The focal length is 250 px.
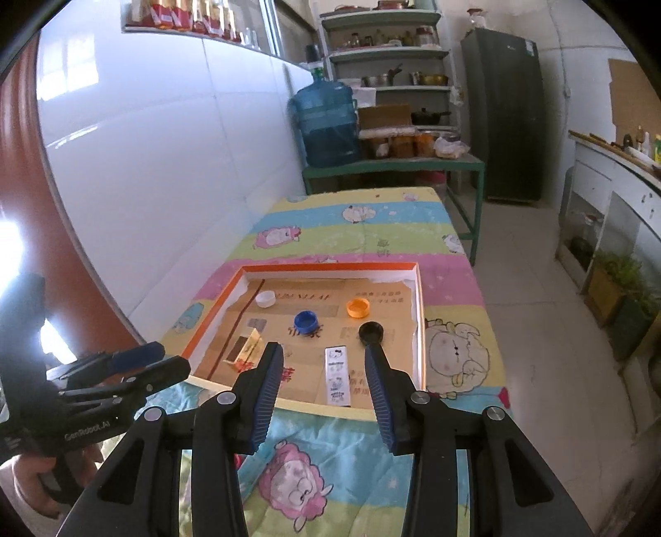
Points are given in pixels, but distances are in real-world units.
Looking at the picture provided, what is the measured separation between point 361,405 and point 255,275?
0.296 m

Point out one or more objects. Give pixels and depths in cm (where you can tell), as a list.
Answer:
- green bench [393, 165]: 96.3 cm
- orange cap [358, 308]: 34.1 cm
- white lighter [338, 376]: 26.1 cm
- blue cap [305, 321]: 33.5 cm
- black cap [372, 331]: 30.0 cm
- shallow orange-rimmed cardboard tray [417, 330]

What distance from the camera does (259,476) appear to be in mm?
187

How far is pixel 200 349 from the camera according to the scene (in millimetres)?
325

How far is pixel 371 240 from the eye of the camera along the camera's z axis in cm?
49.4

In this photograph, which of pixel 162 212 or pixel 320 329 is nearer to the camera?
pixel 320 329

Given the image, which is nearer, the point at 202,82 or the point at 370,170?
the point at 202,82

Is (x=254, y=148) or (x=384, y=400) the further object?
(x=254, y=148)

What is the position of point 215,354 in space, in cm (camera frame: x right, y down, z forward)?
(-15.6, 10.0, 32.7)

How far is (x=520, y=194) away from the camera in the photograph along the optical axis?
159.6cm

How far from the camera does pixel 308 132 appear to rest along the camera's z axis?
100.0 centimetres

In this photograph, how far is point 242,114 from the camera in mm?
591

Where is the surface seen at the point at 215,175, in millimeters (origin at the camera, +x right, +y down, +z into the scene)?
(-259, -252, 516)

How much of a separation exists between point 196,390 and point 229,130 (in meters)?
0.606

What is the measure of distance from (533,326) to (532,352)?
137mm

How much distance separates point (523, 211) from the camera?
154.4 cm

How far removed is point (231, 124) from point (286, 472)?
0.735m

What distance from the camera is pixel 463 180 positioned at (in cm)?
196.8
